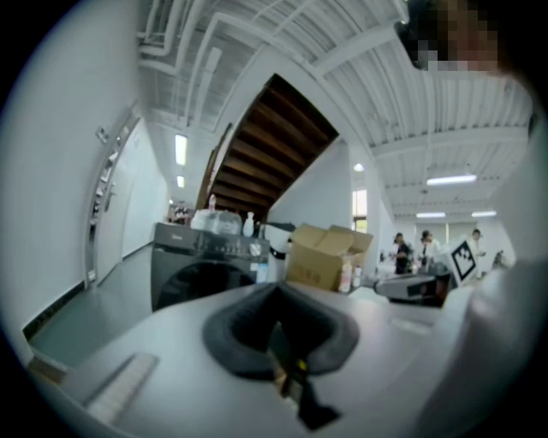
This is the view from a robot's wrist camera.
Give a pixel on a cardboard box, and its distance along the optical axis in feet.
<324, 256>, 3 feet
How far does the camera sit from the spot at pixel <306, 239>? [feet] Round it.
4 feet
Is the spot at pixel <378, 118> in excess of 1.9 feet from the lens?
yep
